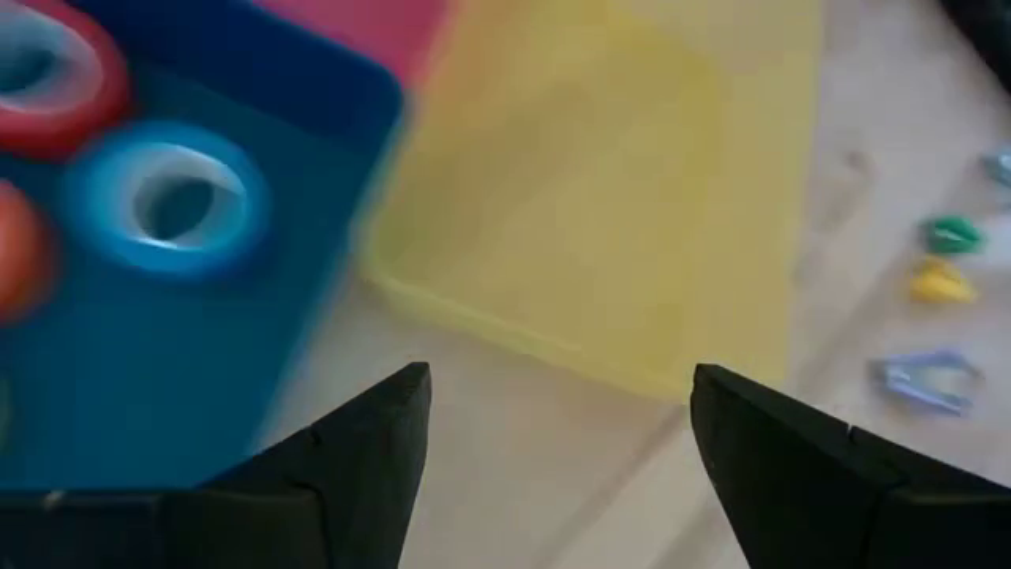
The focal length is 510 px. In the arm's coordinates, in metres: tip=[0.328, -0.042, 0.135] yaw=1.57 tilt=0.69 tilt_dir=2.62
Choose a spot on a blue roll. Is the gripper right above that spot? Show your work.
Blue roll: at (171, 199)
Where the gripper would land: (416, 397)
Error right in the image ≈ -0.111 m
Error up in the image ≈ 0.083 m
Image right, in the arm's axes = (cos(yaw), sin(yaw)) = (cos(1.57), sin(1.57)) = (0.001, 1.000)
Image up, in the arm's axes = (-sin(yaw), cos(yaw)) = (-1.000, 0.001)
Move = error right · image right + error up · image up = -0.111 · (0.001, 1.000) + 0.083 · (-1.000, 0.001) = (-0.083, -0.111) m
Goal = tip + move = (0.328, -0.042) + (-0.083, -0.111) = (0.245, -0.153) m
Distance to move = √((-0.083)² + (-0.111)²) = 0.139 m
Lined up (within 0.02 m)? 0.139 ≥ 0.02, so no
